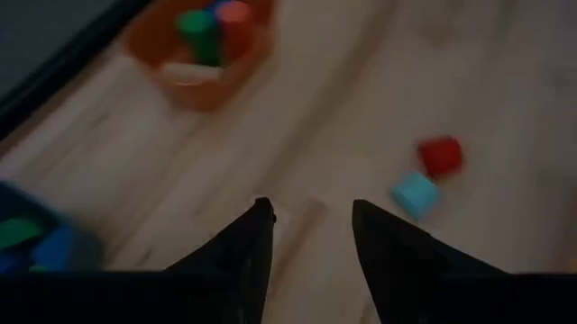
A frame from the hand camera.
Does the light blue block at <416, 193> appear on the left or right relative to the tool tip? right
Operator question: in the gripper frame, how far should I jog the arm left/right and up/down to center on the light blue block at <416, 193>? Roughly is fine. right by 10 centimeters and down by 6 centimeters
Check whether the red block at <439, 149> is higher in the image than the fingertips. yep
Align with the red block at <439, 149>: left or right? right
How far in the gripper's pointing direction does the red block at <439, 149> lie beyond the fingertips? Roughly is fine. approx. 17 centimeters
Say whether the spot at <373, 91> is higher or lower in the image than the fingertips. higher
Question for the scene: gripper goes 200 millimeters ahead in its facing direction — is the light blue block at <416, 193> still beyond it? nope
